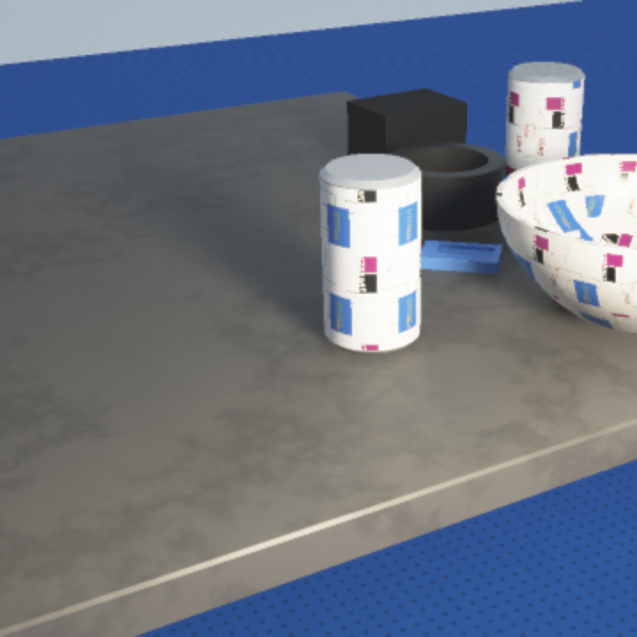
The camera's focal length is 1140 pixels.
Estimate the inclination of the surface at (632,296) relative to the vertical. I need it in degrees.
30°
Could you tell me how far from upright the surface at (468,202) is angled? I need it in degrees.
0°
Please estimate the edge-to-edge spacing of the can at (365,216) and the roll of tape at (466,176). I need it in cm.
17.8 centimeters
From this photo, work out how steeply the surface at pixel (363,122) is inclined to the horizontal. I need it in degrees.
90°
